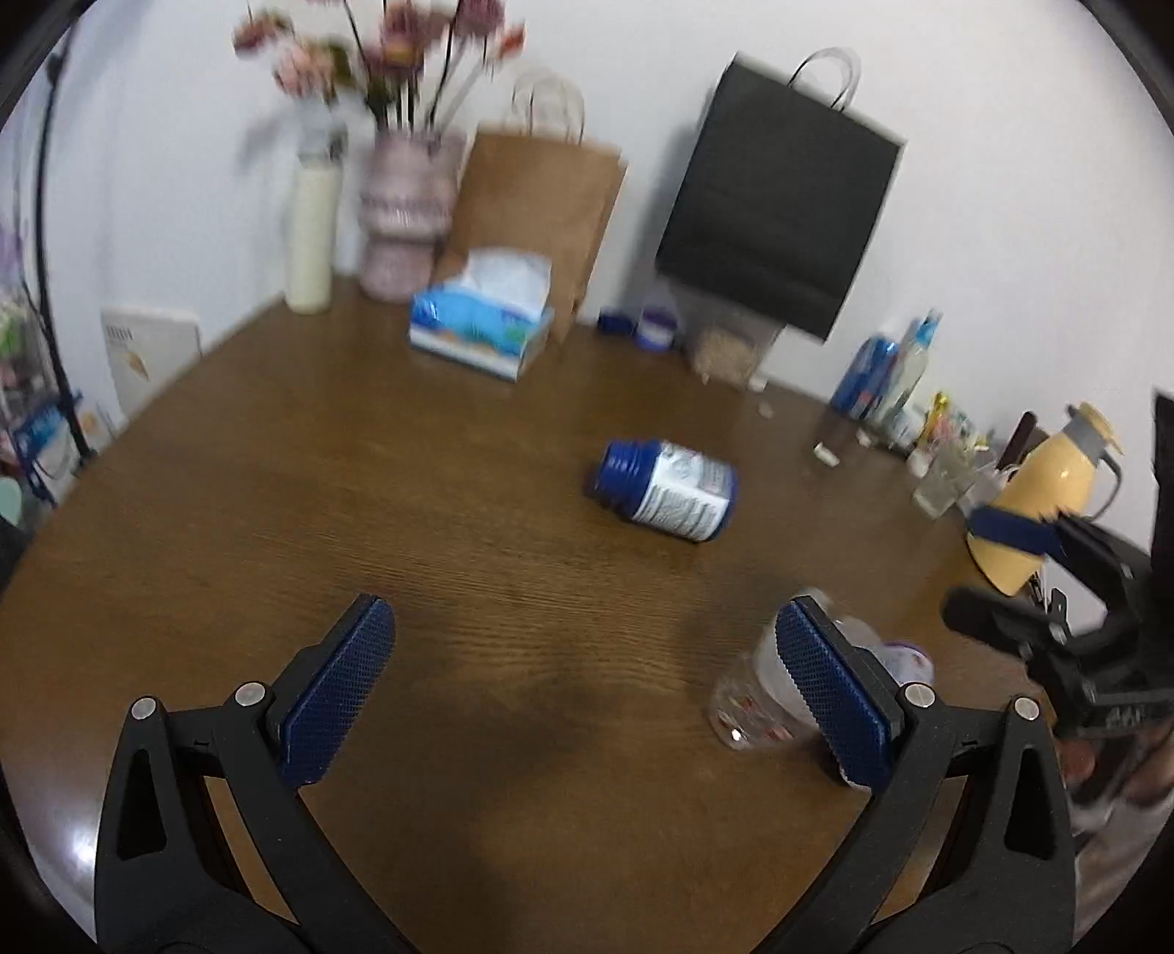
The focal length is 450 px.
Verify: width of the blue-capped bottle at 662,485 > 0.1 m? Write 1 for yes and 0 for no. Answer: 0
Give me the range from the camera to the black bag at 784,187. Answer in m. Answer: The depth is 0.442 m.
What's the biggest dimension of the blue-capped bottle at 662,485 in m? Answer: Approximately 0.104 m.
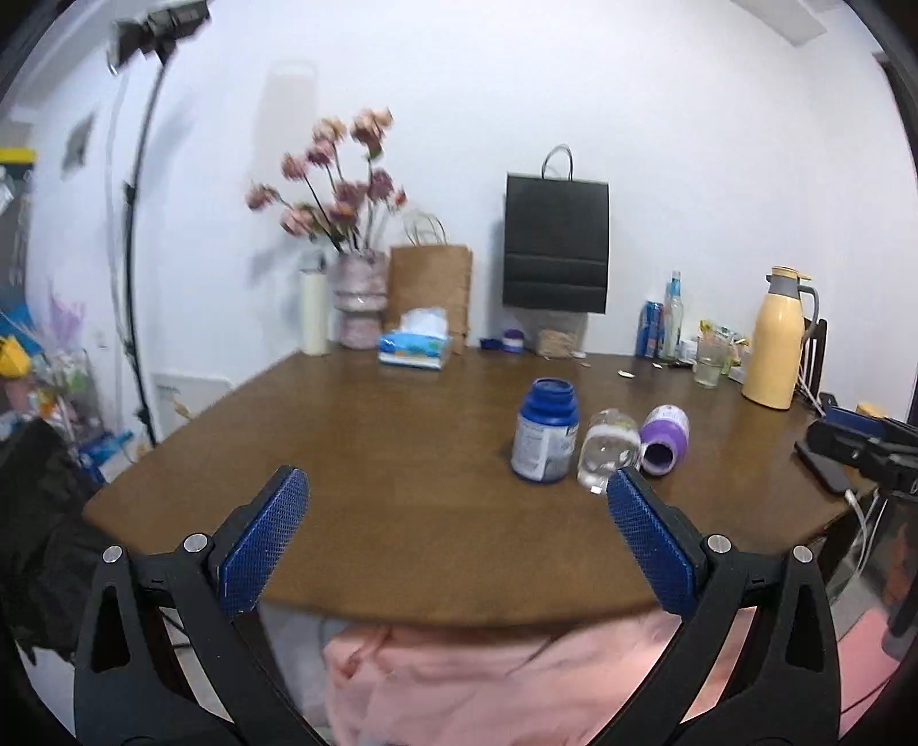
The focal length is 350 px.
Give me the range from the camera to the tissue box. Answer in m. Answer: The depth is 0.722 m.
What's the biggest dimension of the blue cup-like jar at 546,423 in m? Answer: Approximately 0.107 m.
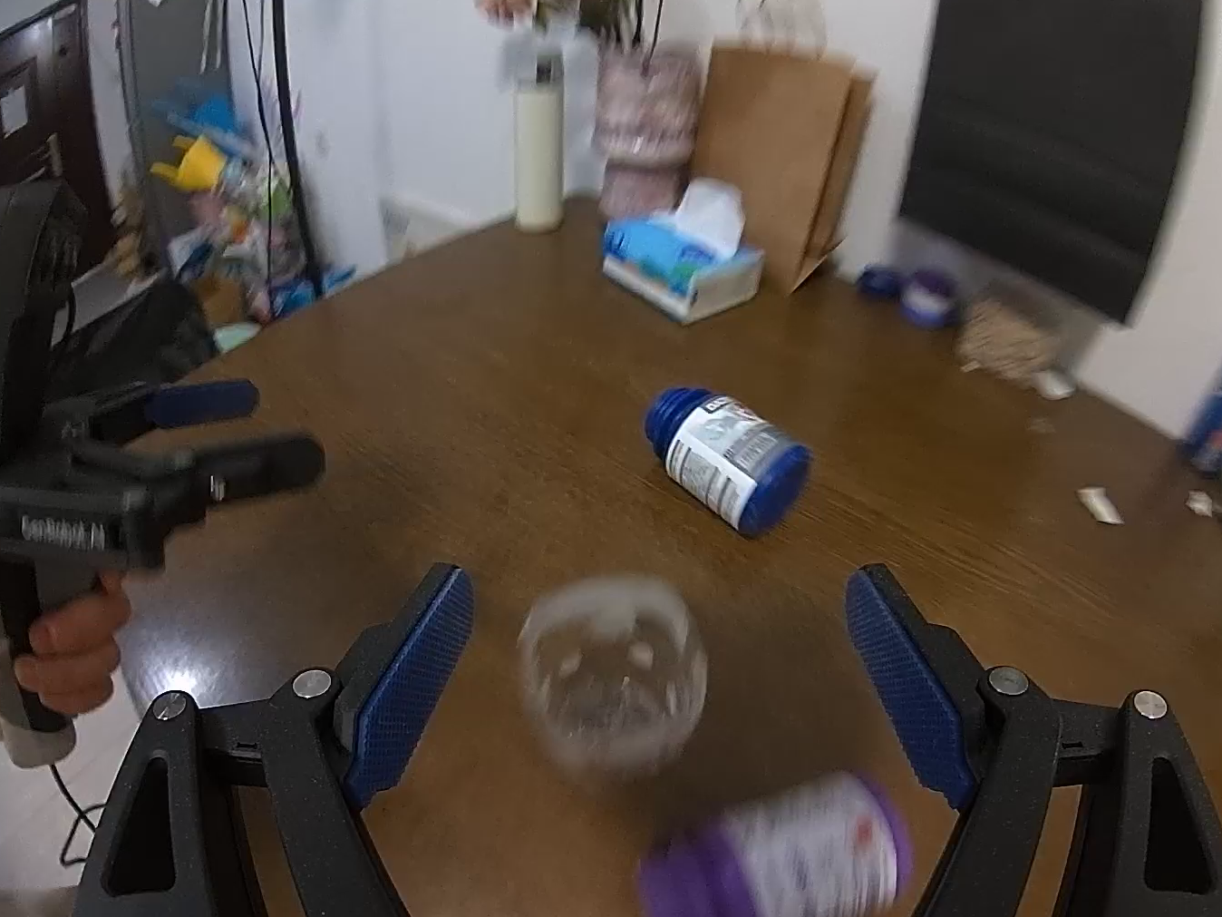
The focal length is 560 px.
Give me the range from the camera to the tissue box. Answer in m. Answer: The depth is 0.524 m.
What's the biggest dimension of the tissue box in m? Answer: Approximately 0.162 m.
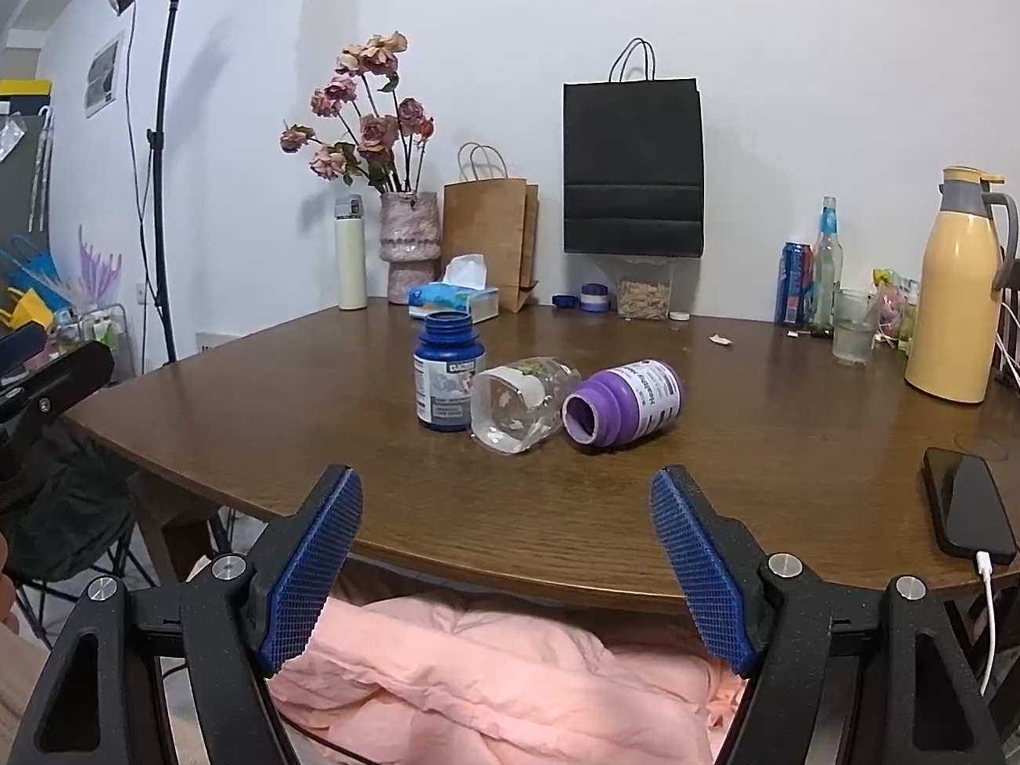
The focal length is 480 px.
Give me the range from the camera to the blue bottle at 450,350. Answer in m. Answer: The depth is 0.413 m.
